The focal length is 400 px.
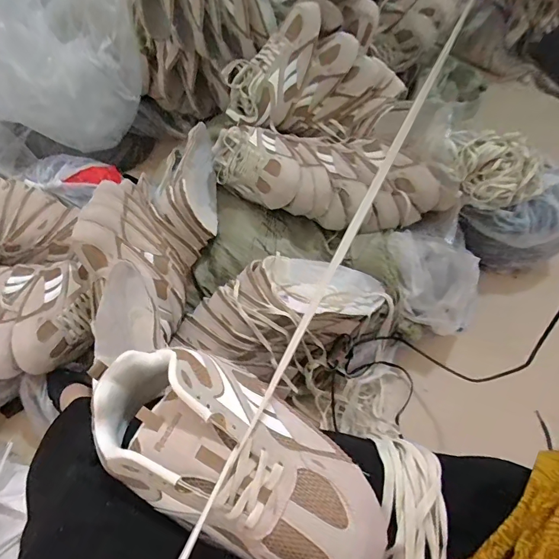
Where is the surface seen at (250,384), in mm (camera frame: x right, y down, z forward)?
(-51, 176, 650)

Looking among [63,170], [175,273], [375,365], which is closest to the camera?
[175,273]

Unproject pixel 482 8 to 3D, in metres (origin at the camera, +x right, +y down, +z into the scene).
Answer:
(0.627, -0.851, 1.388)

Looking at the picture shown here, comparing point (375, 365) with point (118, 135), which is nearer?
point (375, 365)

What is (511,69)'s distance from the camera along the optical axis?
4.545ft

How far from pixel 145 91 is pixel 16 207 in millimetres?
482

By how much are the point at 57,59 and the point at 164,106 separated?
303 millimetres

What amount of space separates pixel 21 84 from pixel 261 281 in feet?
2.189

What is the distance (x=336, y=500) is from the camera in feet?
0.998

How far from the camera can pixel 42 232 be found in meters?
0.740

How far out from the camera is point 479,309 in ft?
2.948

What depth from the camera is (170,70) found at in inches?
36.64

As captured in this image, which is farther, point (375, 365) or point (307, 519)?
point (375, 365)

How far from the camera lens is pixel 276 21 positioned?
2.879 ft

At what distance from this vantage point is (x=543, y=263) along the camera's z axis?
0.956 metres

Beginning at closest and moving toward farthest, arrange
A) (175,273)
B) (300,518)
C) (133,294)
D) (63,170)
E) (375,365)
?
1. (300,518)
2. (133,294)
3. (175,273)
4. (375,365)
5. (63,170)

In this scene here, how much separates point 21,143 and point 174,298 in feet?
2.176

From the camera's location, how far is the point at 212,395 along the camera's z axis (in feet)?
1.062

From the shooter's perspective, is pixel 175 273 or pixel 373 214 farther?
pixel 373 214

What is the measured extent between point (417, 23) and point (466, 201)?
48.7cm

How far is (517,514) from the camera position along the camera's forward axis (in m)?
0.327

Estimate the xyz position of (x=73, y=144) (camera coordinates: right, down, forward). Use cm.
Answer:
(-48.1, -31.1, 88.4)

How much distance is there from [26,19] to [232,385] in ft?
3.046
